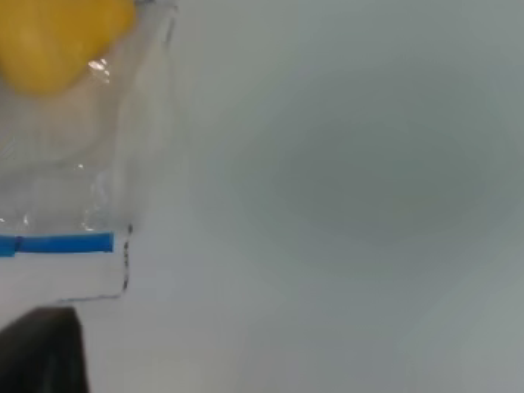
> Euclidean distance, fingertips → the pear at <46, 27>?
About 42.5 cm.
